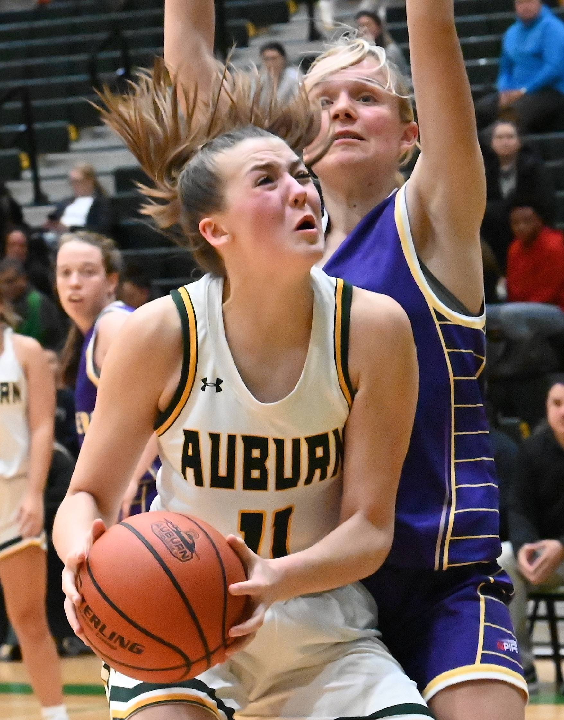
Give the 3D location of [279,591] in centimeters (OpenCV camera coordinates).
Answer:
(0, 41, 432)

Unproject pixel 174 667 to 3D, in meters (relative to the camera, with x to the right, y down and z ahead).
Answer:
(-0.19, 0.54, 4.25)

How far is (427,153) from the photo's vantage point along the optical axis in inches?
201

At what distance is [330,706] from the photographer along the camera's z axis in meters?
4.59

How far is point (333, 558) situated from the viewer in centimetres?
452

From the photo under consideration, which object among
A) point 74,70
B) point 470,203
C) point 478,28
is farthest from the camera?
point 74,70

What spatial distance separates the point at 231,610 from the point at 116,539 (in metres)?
0.25

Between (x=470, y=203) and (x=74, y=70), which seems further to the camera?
(x=74, y=70)

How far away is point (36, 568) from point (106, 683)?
5.20 metres

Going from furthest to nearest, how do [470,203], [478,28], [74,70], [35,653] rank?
1. [74,70]
2. [478,28]
3. [35,653]
4. [470,203]

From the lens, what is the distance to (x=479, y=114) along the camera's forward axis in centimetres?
1650

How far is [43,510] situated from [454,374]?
6572mm

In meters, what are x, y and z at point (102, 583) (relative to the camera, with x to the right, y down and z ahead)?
(-0.31, 0.39, 4.22)

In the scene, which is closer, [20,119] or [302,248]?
[302,248]

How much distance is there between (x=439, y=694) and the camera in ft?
15.5

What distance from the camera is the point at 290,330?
190 inches

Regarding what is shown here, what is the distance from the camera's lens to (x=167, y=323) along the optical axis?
184 inches

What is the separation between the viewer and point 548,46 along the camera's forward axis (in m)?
16.9

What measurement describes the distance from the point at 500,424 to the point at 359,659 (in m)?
8.48

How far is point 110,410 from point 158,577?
23.8 inches

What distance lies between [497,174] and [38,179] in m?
7.00

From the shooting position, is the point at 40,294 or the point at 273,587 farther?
the point at 40,294

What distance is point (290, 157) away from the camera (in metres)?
4.79
